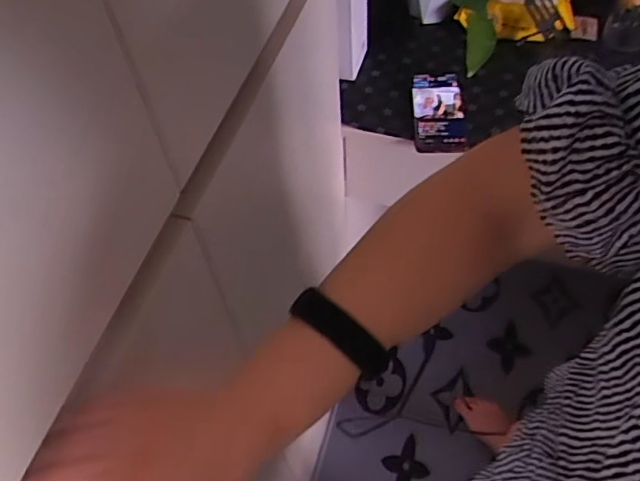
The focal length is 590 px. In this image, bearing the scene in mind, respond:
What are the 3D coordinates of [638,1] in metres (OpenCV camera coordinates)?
(0.545, -0.408, 1.011)

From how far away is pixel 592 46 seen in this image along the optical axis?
3.283 ft

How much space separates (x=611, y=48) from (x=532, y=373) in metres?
0.907

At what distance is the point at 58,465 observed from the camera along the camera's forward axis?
1.151ft

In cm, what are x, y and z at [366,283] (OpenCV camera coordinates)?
(3.3, 3.1, 41.9)

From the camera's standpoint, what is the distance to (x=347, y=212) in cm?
120.5

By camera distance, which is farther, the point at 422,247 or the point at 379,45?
the point at 379,45

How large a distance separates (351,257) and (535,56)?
76.9 centimetres

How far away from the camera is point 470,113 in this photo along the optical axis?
3.056 ft

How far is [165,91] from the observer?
2.433 ft

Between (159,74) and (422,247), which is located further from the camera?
(159,74)

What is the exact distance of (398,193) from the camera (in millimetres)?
1015

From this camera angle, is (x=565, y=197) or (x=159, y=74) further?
(x=159, y=74)

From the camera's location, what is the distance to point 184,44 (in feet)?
2.300

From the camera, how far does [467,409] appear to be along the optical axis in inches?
60.45

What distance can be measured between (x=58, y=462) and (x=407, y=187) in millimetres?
739

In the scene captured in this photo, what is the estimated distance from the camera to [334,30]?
943mm

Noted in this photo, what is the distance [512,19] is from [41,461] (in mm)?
950

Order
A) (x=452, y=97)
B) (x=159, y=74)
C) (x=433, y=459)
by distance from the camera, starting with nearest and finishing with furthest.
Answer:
1. (x=159, y=74)
2. (x=452, y=97)
3. (x=433, y=459)

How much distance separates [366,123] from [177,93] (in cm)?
31.7

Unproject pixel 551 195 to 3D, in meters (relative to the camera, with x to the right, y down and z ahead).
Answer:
(0.124, -0.024, 0.318)

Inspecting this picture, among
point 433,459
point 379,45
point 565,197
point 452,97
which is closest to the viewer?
point 565,197

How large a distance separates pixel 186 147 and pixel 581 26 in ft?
2.415
